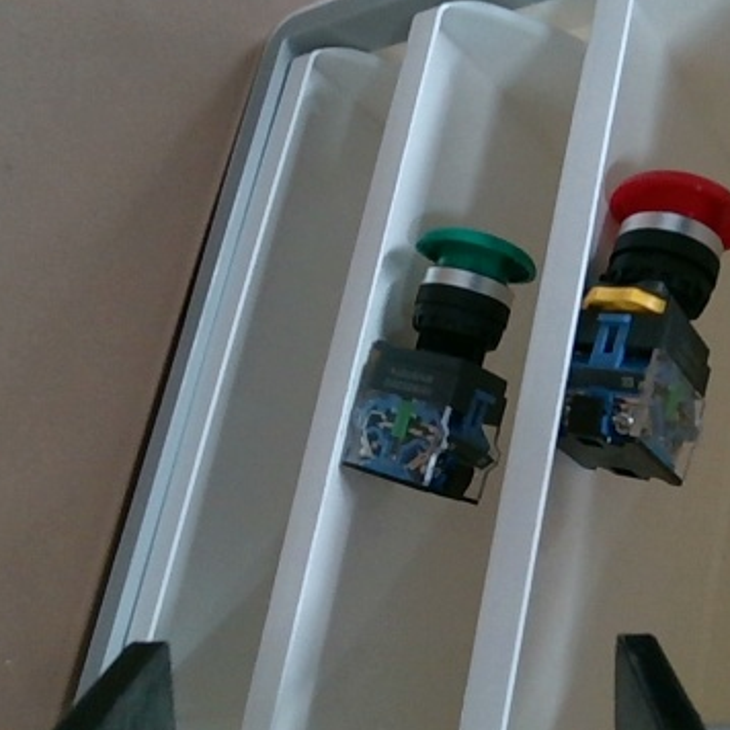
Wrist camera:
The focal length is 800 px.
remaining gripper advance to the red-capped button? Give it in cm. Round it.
~4 centimetres
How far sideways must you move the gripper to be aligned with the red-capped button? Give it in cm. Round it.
right 7 centimetres
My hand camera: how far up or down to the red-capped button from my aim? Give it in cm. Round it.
up 10 centimetres
